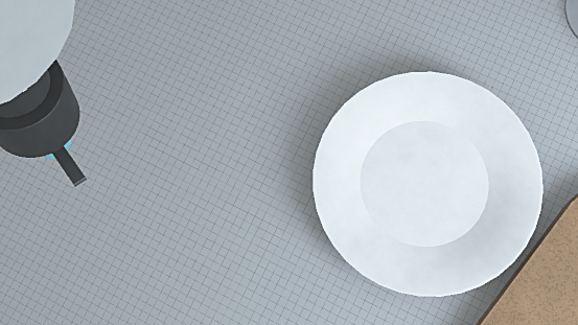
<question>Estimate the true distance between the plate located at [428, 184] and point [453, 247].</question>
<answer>0.069 m.</answer>
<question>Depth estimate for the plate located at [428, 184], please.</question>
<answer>0.660 m.</answer>
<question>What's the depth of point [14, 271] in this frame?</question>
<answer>0.675 m.</answer>
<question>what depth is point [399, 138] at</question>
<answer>0.670 m.</answer>
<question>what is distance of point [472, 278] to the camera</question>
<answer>0.627 m.</answer>
